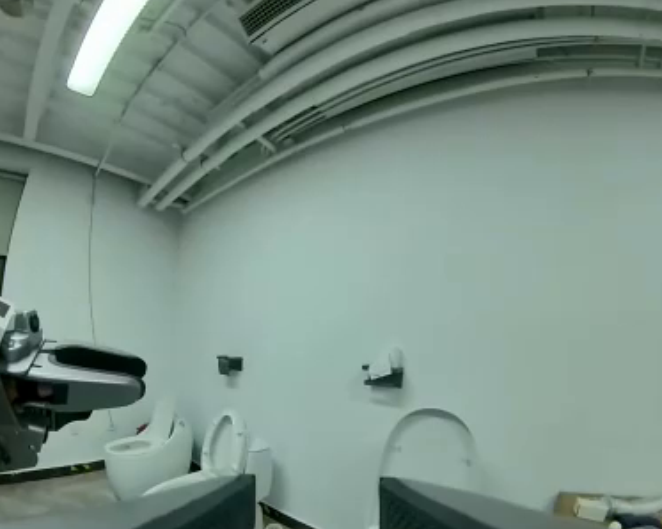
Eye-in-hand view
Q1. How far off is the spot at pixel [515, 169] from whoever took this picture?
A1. 117.2cm, roughly.

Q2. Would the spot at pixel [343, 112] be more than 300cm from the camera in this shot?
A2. No.

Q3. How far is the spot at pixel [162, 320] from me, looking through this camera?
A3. 237.9cm.

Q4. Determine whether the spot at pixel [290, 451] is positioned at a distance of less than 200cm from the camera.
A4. Yes.

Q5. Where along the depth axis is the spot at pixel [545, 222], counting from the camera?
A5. Its depth is about 103.6cm.

